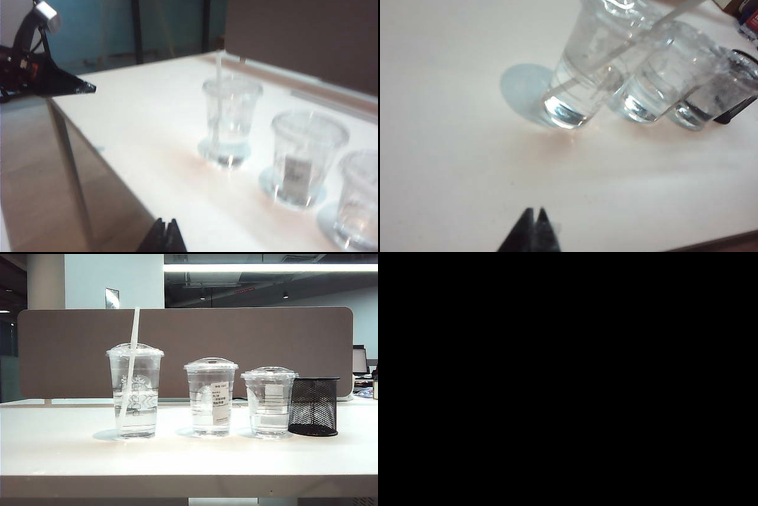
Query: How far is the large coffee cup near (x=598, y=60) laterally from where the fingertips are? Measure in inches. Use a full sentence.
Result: With respect to the gripper tips, the lateral displacement of the large coffee cup near (x=598, y=60) is 1.6 in to the right.
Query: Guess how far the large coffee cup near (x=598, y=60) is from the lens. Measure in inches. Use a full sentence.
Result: Along the camera's viewing axis, the large coffee cup near (x=598, y=60) is 10.4 in out.
